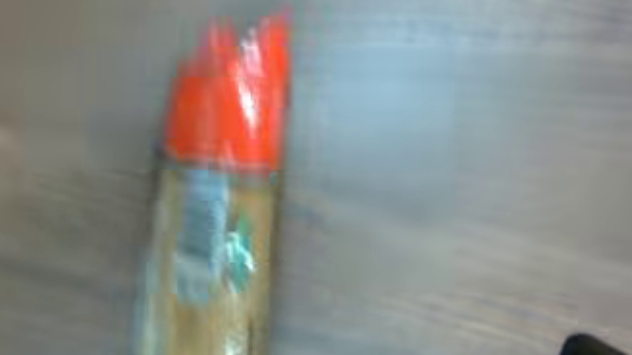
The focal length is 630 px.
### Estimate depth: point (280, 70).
0.284 m

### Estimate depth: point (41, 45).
0.322 m

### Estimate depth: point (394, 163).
0.342 m

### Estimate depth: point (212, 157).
0.289 m

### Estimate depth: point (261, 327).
0.305 m

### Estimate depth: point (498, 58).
0.342 m

